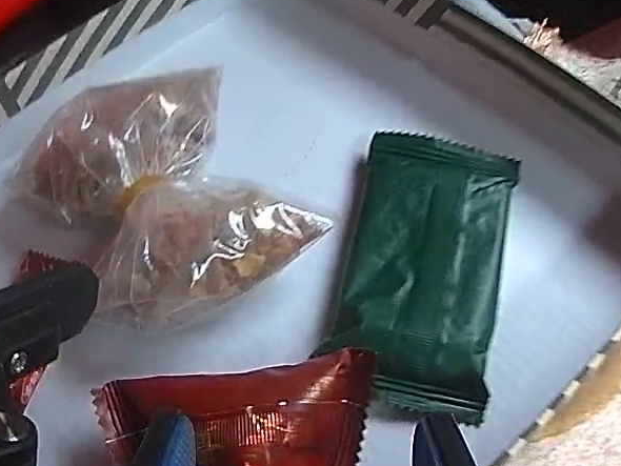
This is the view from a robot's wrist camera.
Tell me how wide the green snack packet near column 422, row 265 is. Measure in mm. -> Roughly 47 millimeters.
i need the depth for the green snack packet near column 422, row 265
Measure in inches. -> About 8 inches from the camera.
